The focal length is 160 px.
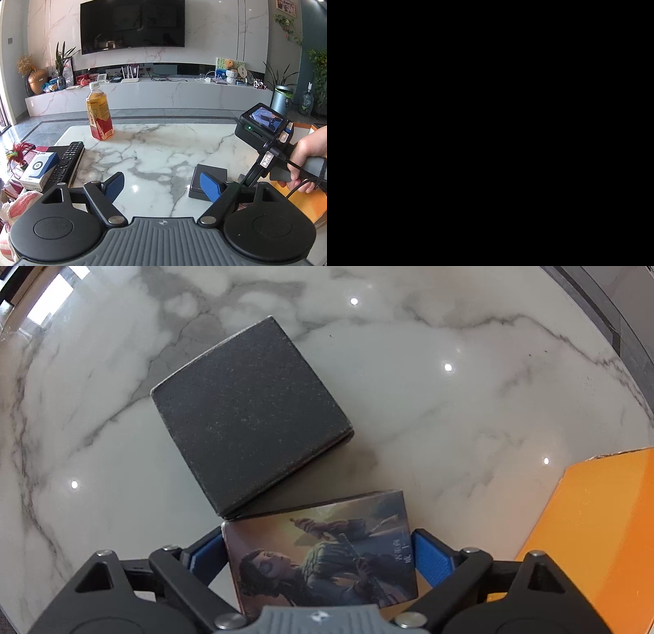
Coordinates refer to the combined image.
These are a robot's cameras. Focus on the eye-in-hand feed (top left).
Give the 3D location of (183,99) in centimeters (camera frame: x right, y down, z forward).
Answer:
(21.3, -36.0, 166.0)

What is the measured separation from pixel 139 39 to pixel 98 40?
0.476m

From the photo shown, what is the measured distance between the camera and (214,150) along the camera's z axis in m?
0.427

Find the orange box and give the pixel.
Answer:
(304, 202)

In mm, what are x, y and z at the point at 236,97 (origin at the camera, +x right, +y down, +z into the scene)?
(843, -412, 1637)

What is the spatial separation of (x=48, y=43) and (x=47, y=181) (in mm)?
2205

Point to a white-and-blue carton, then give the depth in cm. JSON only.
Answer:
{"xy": [40, 171], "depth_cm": 27.2}

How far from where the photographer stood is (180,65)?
1725 millimetres

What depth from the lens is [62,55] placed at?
1441 mm

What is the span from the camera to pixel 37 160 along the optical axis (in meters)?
0.302

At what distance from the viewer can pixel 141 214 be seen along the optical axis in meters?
0.258

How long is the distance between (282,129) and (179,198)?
0.738 feet

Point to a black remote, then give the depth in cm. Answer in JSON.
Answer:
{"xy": [68, 162], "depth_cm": 33.3}

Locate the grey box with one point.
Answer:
[216, 172]

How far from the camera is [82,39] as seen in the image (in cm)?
139.6

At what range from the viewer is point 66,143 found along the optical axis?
454 millimetres

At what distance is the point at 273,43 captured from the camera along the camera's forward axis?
1.467 metres

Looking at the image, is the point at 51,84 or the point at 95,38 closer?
the point at 95,38

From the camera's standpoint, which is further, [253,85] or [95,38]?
[253,85]

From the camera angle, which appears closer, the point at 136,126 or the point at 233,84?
the point at 136,126

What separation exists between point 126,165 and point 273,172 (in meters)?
0.318

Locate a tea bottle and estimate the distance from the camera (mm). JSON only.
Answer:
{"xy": [99, 117], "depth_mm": 427}
